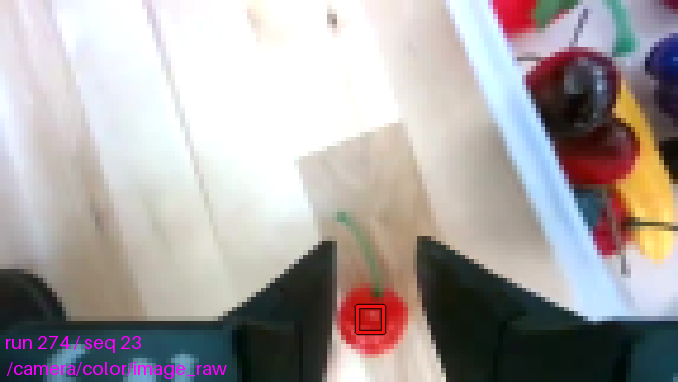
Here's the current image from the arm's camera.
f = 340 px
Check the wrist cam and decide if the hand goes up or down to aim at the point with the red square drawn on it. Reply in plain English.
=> That's a move down.
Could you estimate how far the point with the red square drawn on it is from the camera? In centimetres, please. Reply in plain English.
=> The point with the red square drawn on it sits about 11.7 cm away.
